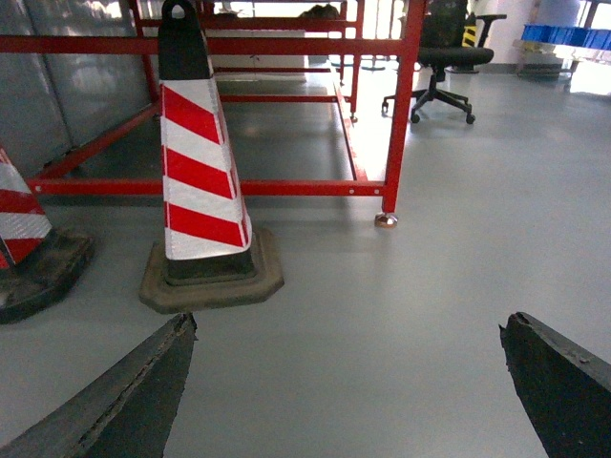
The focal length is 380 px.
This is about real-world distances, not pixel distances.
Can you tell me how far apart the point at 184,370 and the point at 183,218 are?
2.830 ft

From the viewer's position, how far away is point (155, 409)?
0.272 feet

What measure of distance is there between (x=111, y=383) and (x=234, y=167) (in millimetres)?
925

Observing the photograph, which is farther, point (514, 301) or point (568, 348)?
point (514, 301)

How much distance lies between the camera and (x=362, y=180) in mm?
1280

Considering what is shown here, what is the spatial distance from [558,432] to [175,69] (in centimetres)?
87.0

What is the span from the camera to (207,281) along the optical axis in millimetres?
985

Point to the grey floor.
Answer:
(363,382)

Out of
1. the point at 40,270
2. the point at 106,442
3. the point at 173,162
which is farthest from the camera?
the point at 40,270

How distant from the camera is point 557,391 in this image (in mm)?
78

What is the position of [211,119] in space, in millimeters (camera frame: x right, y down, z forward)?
(-219, -259, 836)

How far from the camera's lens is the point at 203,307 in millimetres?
944

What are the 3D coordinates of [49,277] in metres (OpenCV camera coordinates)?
(-0.657, 0.100, 0.952)

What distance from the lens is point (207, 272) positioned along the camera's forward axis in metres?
0.979

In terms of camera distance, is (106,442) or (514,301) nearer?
(106,442)

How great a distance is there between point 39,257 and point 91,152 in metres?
0.741

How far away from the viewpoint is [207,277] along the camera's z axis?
3.227ft

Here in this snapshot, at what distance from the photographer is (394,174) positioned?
1.217 m
